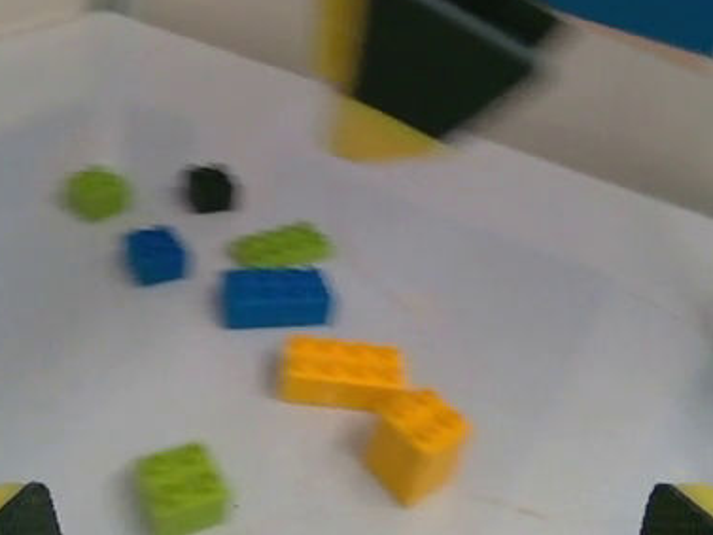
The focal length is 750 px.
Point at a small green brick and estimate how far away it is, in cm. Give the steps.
Position in the image: (182, 488)
Edge pixels: (166, 450), (194, 534)
Apparent span = √((194 − 166)² + (534 − 450)²) = 89 px
Physical span ≈ 3.6 cm
Depth = focal length × physical span / apparent span = 750 × 3.6 / 89 = 30.3 cm
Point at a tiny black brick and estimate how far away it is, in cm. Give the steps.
Position in the image: (212, 186)
Edge pixels: (180, 189), (237, 189)
Apparent span = 237 − 180 = 57 px
Physical span ≈ 4.0 cm
Depth = focal length × physical span / apparent span = 750 × 4.0 / 57 = 52.6 cm
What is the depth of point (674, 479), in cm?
38.8
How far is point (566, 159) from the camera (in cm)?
75.5
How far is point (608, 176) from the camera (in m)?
0.747
